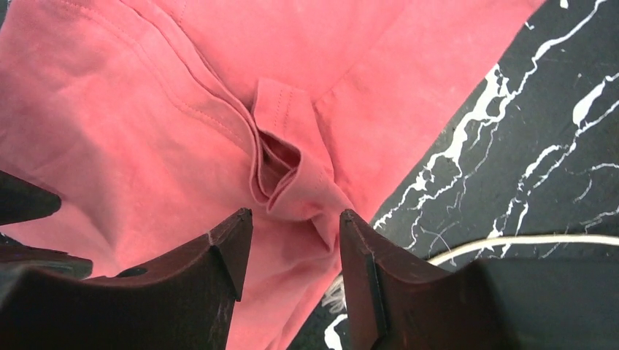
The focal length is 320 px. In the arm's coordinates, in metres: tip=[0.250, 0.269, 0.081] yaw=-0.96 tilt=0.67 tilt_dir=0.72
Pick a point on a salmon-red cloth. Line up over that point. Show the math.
Salmon-red cloth: at (194, 109)
Where the gripper would land: (295, 209)
Offset right in the picture ≈ -0.060 m
Offset up in the picture ≈ 0.049 m
Picture right, in the arm's axes = (cos(yaw), sin(yaw)) = (cos(-0.96), sin(-0.96)) = (0.574, -0.819)
Picture up, in the arm's axes = (-sin(yaw), cos(yaw)) = (0.819, 0.574)
Move = offset right * picture right + offset up * picture up = -0.060 * (0.574, -0.819) + 0.049 * (0.819, 0.574) = (0.006, 0.077) m
Target = tip + move = (0.250, 0.269) + (0.006, 0.077) = (0.256, 0.346) m
Length of the move = sqrt(0.006^2 + 0.077^2) = 0.077 m
Lined up to begin with (within 0.02 m)? 0.077 >= 0.02, so no
